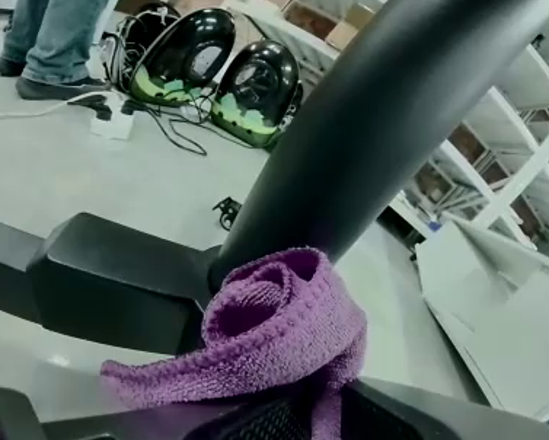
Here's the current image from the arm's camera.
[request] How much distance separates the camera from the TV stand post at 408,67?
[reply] I'd say 51 millimeters.
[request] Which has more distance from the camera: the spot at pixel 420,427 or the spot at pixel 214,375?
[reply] The spot at pixel 214,375, I'd say.
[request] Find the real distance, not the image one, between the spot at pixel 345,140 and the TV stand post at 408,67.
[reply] I'd say 28 millimeters.
